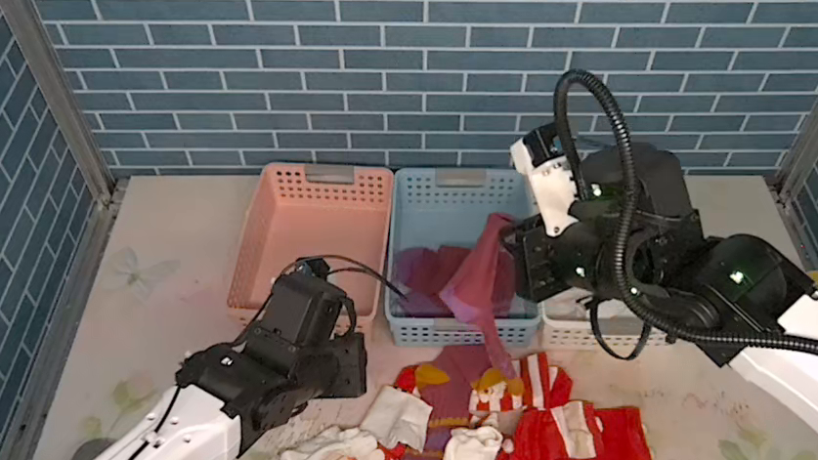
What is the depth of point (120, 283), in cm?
110.3
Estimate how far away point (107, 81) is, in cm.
110.8
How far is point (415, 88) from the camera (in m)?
1.118
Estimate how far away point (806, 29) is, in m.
1.054
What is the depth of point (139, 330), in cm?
107.7
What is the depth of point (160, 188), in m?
1.251
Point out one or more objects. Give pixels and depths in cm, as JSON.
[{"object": "red white sock", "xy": [547, 453], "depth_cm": 89.4}]
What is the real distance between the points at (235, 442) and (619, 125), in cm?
36.7
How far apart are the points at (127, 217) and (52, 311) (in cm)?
19.0
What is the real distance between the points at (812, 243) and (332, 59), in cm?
85.5
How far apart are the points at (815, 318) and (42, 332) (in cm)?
104.1
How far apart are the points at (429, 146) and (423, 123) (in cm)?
5.8
